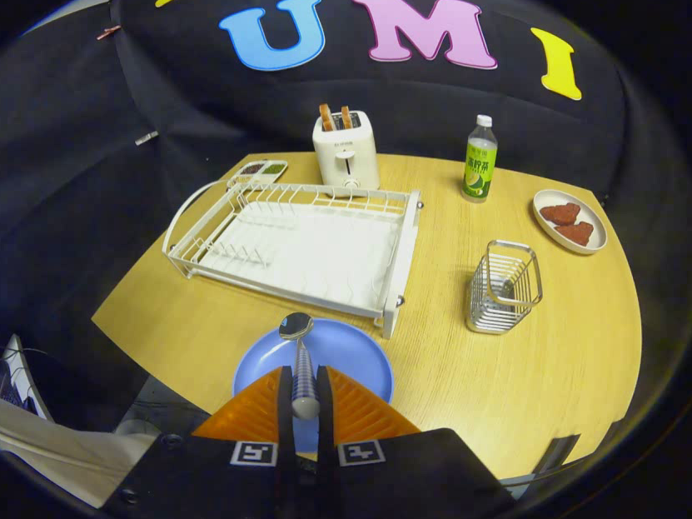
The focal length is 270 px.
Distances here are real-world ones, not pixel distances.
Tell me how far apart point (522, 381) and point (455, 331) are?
0.13m

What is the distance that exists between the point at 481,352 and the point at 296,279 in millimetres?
301

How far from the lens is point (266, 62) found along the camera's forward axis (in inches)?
22.02

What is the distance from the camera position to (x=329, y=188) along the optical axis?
18.94 inches

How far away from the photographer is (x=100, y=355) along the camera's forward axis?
0.64 m

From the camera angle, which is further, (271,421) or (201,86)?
(201,86)

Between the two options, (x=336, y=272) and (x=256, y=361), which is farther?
(x=336, y=272)

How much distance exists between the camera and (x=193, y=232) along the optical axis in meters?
0.45

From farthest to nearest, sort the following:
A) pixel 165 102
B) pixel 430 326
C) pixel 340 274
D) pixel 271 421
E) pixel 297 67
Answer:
pixel 165 102
pixel 297 67
pixel 340 274
pixel 430 326
pixel 271 421

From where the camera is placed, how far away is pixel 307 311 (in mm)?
385

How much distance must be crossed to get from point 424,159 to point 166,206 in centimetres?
90.9

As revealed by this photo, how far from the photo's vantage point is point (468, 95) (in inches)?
21.81

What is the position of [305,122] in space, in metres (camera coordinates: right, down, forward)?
(-0.111, -0.484, 0.737)

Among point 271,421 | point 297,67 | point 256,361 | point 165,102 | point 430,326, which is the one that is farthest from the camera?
point 165,102

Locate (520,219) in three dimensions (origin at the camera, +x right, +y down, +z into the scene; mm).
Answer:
(374, -95, 486)

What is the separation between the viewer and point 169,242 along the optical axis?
0.53 meters

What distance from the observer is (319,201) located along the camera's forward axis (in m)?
0.57

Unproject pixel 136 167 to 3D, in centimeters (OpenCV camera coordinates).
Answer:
(-71.9, -38.3, 69.3)

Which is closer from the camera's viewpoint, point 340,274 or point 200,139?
point 340,274

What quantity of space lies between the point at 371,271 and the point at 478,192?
31.8 centimetres

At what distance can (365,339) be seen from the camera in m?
0.32

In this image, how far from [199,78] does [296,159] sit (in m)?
0.49

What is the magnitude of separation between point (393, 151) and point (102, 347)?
4.235ft
